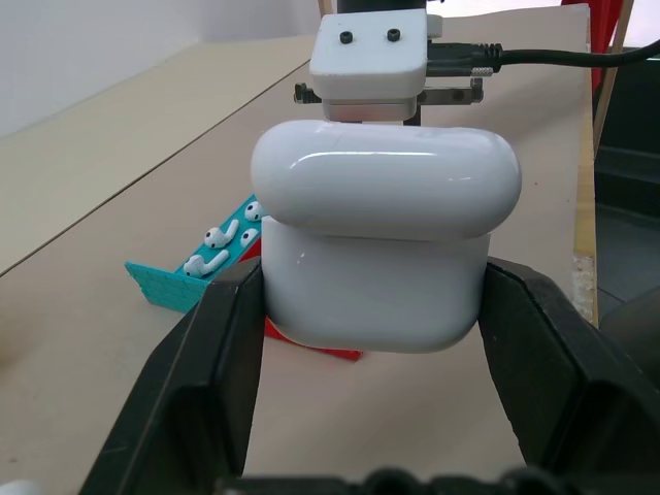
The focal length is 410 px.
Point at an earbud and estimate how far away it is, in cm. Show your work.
Pixel: (217, 239)
Opposite edges: (204, 243), (237, 229)
Span in the image = √((237 - 204)² + (243 - 229)²) = 36 px
Actual span ≈ 2.5 cm
Distance = focal length × actual span / span in the image = 410 × 2.5 / 36 = 28.5 cm
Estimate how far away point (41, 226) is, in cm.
36.4
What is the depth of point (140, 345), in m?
0.223
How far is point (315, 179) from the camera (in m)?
0.072
